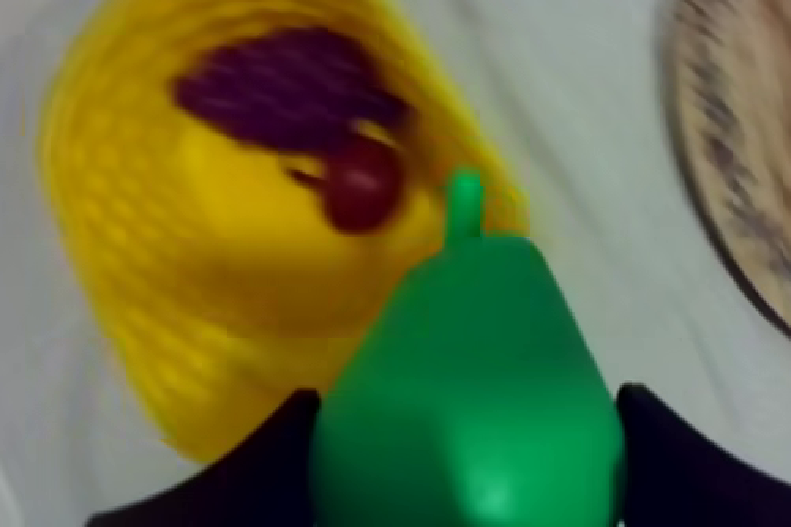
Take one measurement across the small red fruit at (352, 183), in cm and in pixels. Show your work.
Actual size ≈ 4.4 cm
Opposite edges: (325, 207), (391, 152)
Size in pixels = √((391 − 325)² + (207 − 152)²) = 86 px
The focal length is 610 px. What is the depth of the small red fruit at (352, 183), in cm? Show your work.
Distance = focal length × actual size / size in pixels = 610 × 4.4 / 86 = 31.2 cm
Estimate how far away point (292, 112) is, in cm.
31.0
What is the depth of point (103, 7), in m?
0.375
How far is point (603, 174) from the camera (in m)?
0.329
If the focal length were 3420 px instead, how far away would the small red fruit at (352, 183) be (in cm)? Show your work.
Distance = focal length × actual size / size in pixels = 3420 × 4.4 / 86 = 175.0 cm
